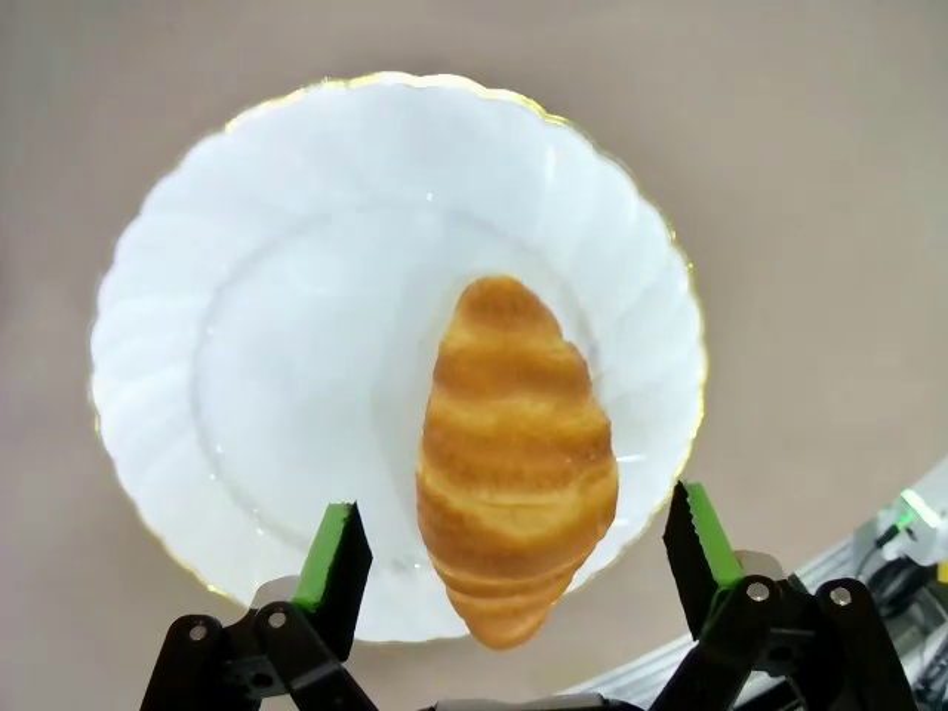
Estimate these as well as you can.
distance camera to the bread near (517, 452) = 155 millimeters
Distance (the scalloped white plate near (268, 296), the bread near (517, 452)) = 92 millimeters
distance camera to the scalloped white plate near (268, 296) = 164 millimeters
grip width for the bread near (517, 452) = 65 millimeters
